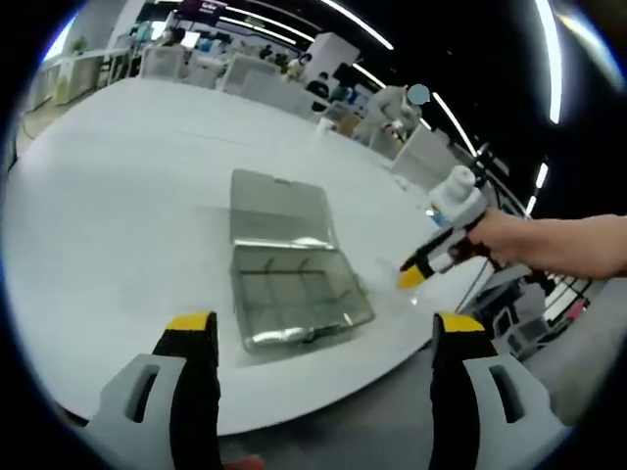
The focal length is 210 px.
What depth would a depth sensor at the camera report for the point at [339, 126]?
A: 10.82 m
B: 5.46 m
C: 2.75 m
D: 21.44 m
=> C
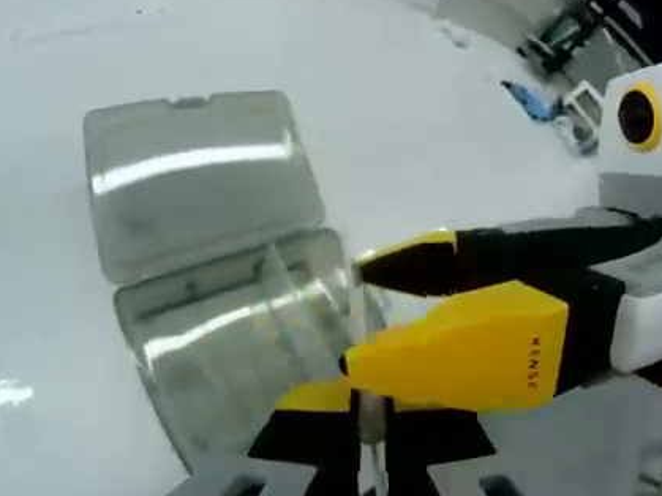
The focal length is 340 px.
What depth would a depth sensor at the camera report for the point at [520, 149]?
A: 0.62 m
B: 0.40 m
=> A
